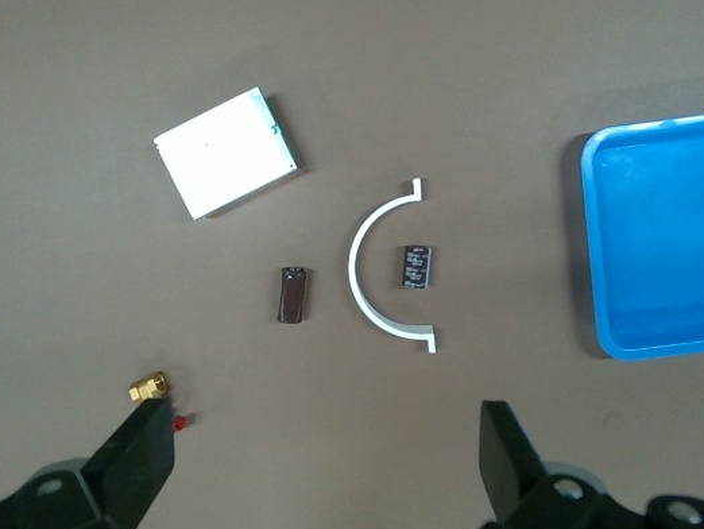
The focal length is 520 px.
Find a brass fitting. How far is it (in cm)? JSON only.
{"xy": [153, 386], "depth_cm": 61.5}
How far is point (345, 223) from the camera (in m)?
0.61
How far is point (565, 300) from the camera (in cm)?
61.4
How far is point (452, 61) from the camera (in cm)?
59.3
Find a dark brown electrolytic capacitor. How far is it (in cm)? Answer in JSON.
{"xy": [293, 289], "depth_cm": 59.5}
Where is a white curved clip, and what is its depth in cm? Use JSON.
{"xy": [413, 332], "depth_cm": 60.1}
